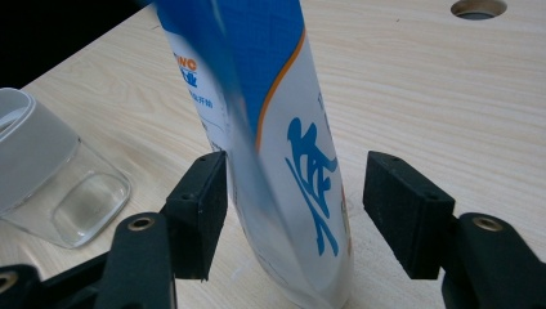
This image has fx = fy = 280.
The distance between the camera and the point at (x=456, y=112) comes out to 8.7 inches.
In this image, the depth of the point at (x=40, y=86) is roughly 17.1 inches.
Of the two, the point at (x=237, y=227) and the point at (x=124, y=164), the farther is the point at (x=124, y=164).
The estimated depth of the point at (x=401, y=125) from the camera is 8.9 inches.
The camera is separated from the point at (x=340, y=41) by 12.5 inches.
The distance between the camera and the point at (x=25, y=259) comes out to 9.2 inches.
